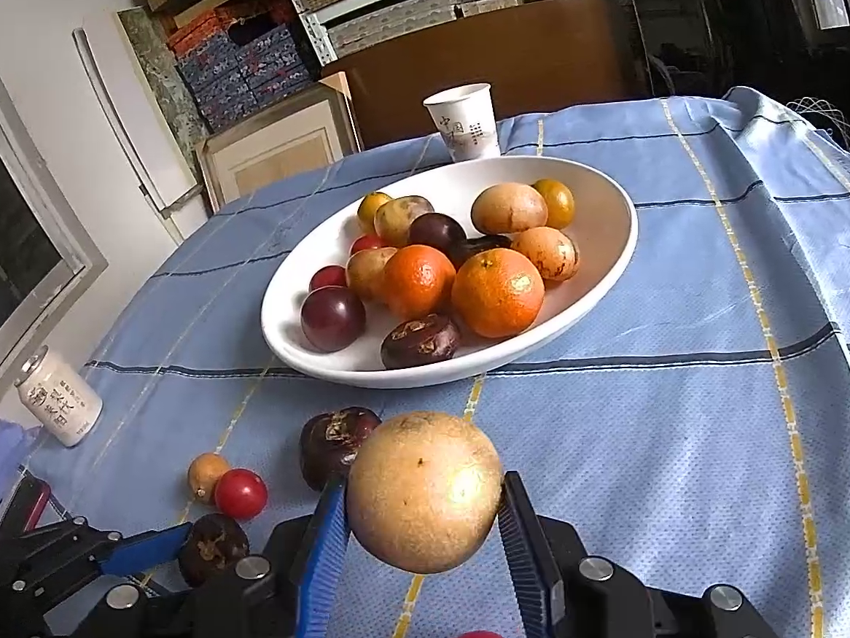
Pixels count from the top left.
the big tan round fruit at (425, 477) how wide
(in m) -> Roughly 0.039 m.
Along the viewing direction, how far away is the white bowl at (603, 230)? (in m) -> Roughly 0.261 m from the viewpoint.
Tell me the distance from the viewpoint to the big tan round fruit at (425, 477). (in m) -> Maybe 0.106 m.
